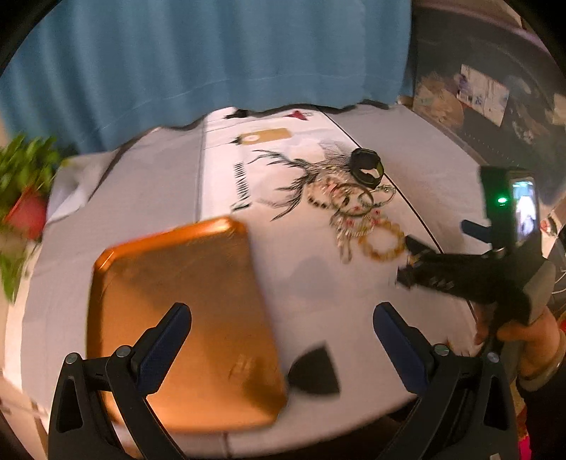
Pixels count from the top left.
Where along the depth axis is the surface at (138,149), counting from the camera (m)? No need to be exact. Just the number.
0.48
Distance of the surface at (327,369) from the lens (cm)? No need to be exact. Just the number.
18
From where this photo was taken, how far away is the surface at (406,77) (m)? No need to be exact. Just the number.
0.49
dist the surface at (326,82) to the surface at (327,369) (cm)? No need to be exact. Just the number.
59
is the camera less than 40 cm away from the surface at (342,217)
Yes
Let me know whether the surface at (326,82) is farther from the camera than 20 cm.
Yes
